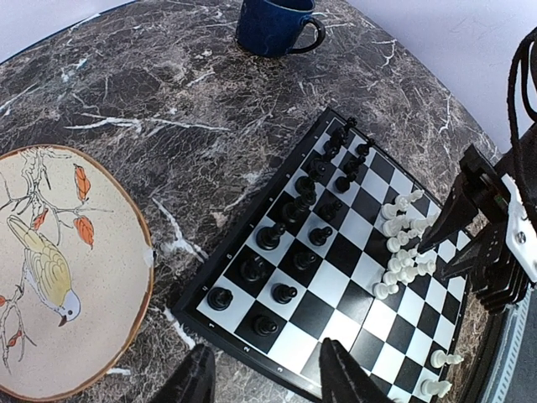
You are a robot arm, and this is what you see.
Should you shift left or right to be lined up with the dark blue mug? Tell me briefly.
Answer:
Pretty sure it's right.
For alignment with the painted bird, would you move the gripper left or right? Tell me briefly.
Answer:
Should be left.
How far should the end effector advance along its axis to be level with the dark blue mug (cm)? A rough figure will do. Tell me briefly.
Answer:
30 cm in the pointing direction.
